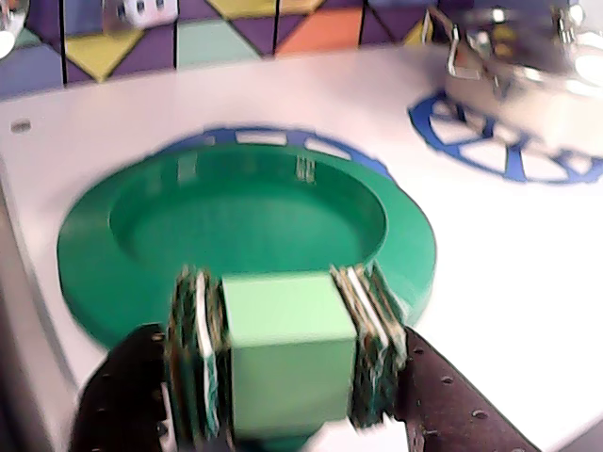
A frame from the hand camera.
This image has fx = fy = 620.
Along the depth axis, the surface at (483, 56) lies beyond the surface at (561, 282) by 6 cm.
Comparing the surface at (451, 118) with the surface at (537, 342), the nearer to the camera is the surface at (537, 342).
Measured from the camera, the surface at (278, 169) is 23 cm away.
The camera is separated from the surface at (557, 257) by 22 cm.
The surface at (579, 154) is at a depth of 28 cm.
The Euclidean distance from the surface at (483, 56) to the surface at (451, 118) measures 4 cm.
